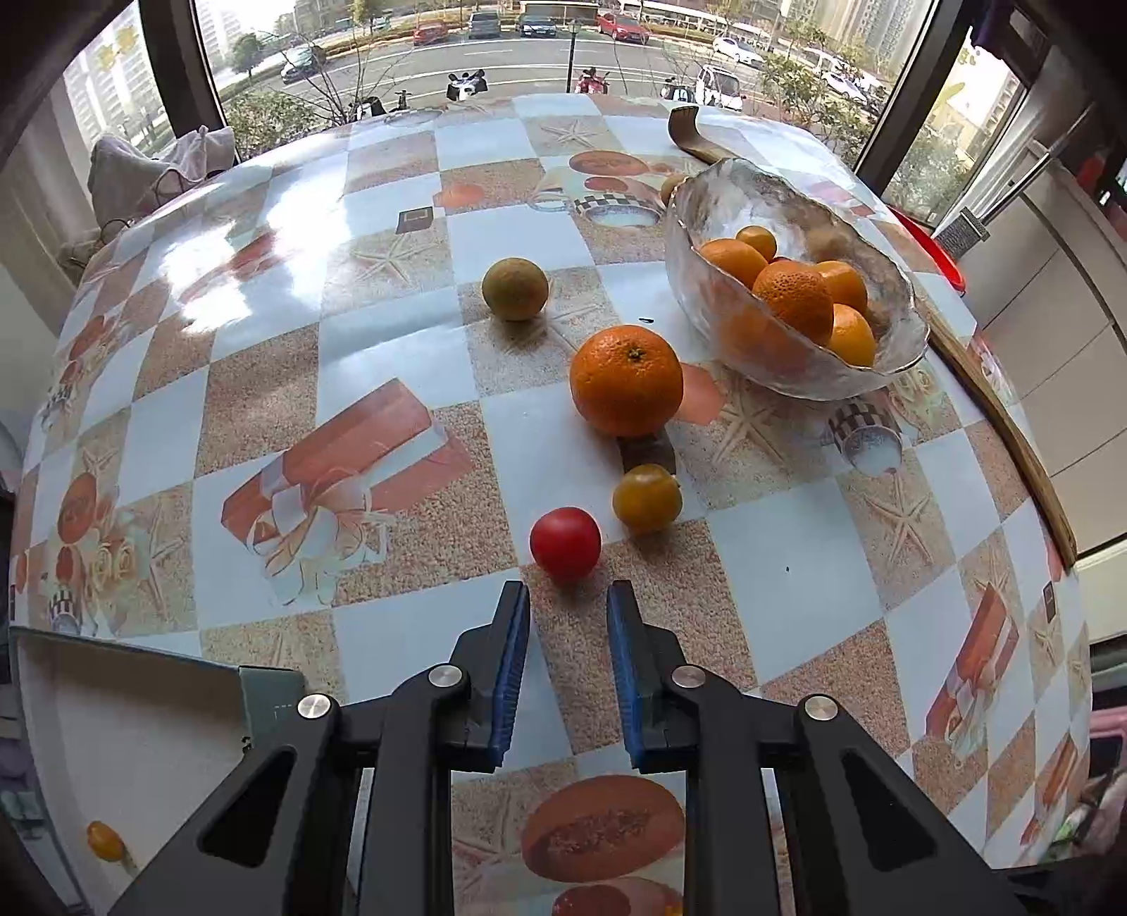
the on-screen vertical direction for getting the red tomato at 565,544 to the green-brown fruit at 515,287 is up
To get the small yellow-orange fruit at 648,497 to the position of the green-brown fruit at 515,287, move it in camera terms 4 centimeters left, 8 centimeters up and 3 centimeters forward.
